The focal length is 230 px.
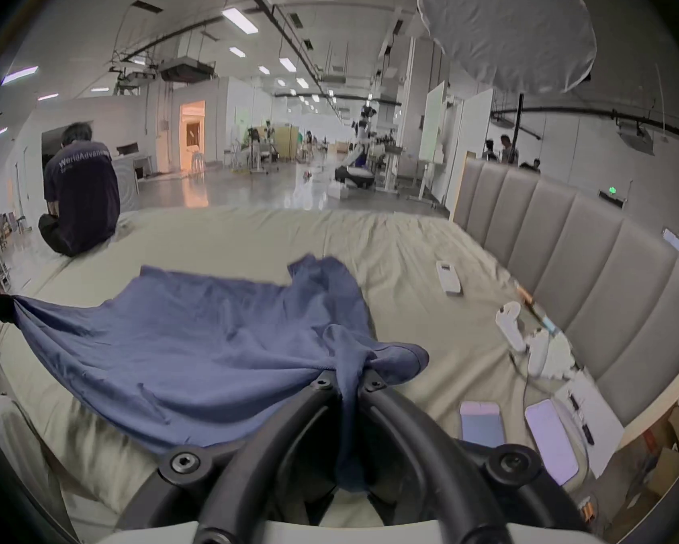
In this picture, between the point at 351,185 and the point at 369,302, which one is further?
the point at 351,185

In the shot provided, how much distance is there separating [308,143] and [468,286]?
282.27 inches

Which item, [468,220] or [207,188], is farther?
[207,188]

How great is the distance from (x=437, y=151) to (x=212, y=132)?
6412 millimetres

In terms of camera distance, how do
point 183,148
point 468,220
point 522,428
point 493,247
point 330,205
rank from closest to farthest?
1. point 522,428
2. point 493,247
3. point 468,220
4. point 330,205
5. point 183,148

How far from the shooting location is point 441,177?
3433 millimetres

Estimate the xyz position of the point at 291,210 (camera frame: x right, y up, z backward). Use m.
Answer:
(-0.217, 0.273, -0.982)

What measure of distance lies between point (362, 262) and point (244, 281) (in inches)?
12.33

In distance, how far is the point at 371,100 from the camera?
223.95 inches

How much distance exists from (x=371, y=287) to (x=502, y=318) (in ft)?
1.046

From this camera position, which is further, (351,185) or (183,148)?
(183,148)

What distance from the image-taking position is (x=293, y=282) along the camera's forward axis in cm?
50.4

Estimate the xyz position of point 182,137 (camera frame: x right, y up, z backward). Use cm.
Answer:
(-508.9, 426.7, -534.9)

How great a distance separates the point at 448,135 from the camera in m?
3.088

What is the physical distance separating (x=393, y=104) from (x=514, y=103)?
4.663 meters

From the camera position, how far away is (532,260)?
514mm

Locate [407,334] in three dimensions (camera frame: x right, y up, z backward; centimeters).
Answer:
(12.6, -11.8, -40.5)

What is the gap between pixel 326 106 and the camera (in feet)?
19.814

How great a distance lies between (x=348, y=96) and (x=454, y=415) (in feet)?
25.752

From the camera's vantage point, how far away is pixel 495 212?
68.8 cm

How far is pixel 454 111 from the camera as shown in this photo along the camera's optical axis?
2754 mm

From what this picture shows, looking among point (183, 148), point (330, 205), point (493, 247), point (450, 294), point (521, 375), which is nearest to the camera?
point (521, 375)

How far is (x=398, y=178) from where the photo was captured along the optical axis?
5.233 m
